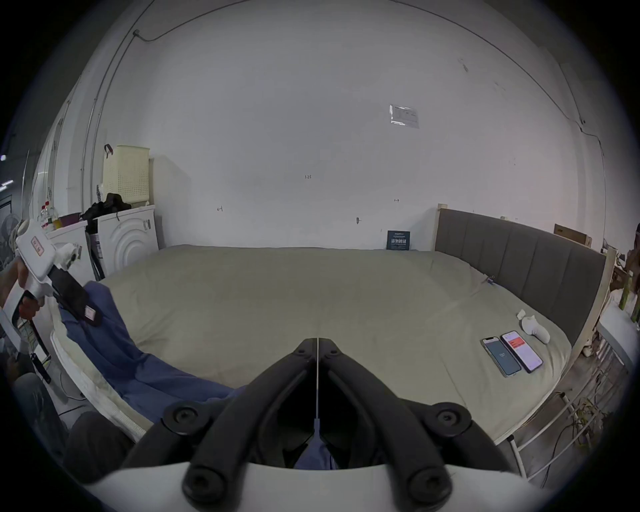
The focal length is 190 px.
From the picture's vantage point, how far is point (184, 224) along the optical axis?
4.072ft

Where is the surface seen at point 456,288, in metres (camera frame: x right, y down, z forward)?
(0.536, 0.127, 0.616)

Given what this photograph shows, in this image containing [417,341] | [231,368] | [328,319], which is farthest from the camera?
[328,319]

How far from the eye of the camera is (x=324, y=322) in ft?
1.592

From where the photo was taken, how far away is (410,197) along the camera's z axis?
3.912 feet

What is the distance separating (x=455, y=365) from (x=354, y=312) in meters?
0.314

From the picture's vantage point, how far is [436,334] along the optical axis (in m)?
0.415

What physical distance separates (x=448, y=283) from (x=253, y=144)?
4.488ft

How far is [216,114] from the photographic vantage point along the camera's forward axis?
3.249 feet

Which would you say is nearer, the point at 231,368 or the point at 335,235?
the point at 231,368

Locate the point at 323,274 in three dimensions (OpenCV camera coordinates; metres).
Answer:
(0.013, 0.077, 0.793)

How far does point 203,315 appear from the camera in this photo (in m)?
0.469

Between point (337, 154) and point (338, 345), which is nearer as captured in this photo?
point (338, 345)

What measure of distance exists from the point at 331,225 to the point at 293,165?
1.543ft

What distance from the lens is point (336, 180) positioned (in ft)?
3.822

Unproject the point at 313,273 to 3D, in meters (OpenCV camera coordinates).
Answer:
(-0.027, 0.072, 0.800)

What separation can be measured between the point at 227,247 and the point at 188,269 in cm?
51.2

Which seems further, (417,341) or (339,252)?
(339,252)

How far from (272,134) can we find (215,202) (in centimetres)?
62.3

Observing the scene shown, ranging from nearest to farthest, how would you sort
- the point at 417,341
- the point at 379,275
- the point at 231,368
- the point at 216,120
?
the point at 231,368 → the point at 417,341 → the point at 379,275 → the point at 216,120

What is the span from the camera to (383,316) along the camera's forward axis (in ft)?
1.660

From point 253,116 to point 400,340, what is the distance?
4.799ft

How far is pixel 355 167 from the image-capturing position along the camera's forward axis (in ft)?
3.734
